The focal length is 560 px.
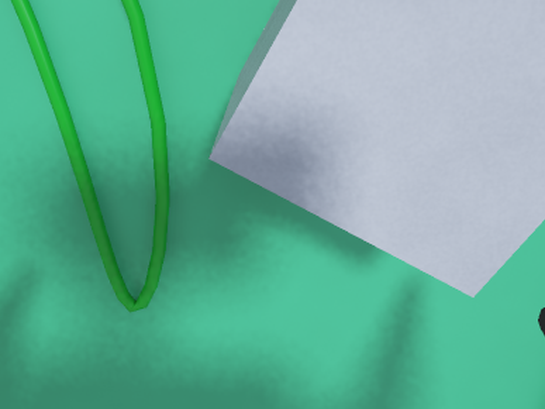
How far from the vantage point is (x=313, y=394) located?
185 mm

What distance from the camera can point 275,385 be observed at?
18.4 cm

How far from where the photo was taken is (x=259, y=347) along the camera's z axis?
17.7 cm

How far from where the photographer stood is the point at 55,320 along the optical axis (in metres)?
0.175

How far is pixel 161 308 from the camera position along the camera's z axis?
0.171 metres

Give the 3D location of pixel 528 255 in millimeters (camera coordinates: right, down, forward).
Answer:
(72, 14, 158)

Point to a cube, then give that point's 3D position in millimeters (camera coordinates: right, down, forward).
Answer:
(445, 68), at (25, -20, 82)

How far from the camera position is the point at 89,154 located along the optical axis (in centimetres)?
14.9

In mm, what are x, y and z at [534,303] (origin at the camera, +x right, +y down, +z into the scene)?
(77, 29, 165)

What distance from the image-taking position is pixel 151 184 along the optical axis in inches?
5.99

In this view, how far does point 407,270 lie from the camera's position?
0.162 meters
